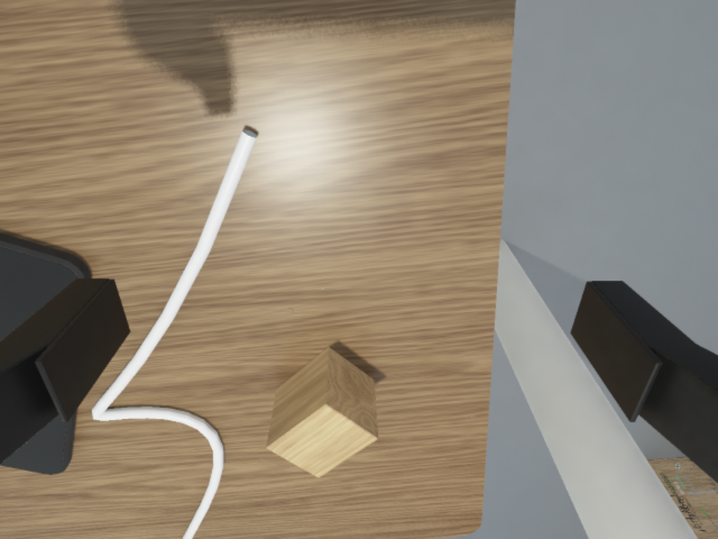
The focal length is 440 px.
| sensor-to-block seen at (323, 414) distance | 0.198 meters |
| farthest of the spot at (716, 533) and the spot at (162, 367) | the spot at (716, 533) |
| sensor-to-spot at (470, 393) distance | 0.248 meters |
| the spot at (565, 328) z-depth | 1.020 meters |
| Euclidean the spot at (411, 536)–the block seen at (323, 414) | 0.188 meters |
